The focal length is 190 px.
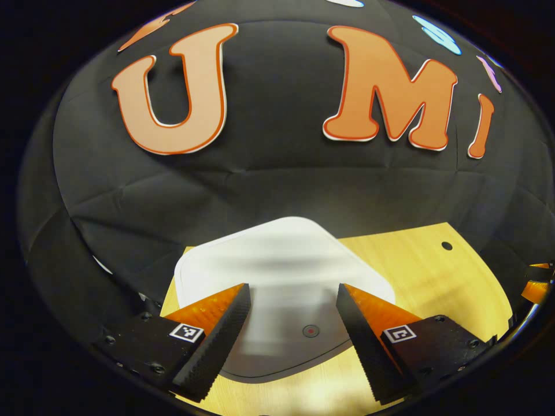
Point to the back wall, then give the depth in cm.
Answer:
(280, 173), 39.4 cm

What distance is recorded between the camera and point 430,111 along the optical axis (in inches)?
10.15

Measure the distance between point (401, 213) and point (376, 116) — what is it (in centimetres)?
40.0

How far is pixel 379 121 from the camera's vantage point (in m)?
0.298

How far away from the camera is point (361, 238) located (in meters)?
0.617

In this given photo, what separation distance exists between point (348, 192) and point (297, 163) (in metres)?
0.167

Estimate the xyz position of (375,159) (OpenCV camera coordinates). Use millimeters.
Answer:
(223, -129, 372)

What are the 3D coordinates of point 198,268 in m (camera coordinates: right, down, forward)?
(-0.102, 0.087, 0.211)

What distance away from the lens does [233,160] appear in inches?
14.28

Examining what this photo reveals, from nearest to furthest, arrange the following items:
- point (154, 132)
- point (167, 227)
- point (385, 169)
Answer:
point (154, 132) → point (385, 169) → point (167, 227)

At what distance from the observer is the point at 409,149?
34.7 centimetres

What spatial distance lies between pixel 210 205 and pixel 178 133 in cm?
22.9

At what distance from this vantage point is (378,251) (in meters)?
0.553

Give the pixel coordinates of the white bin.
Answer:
(274,255)

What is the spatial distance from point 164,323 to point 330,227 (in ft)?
1.770

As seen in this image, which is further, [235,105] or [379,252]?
[379,252]

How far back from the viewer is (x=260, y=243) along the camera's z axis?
0.823ft

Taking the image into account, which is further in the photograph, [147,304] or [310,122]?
[147,304]

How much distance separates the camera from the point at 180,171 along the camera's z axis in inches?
15.15

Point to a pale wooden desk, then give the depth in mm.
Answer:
(430, 271), 429 mm
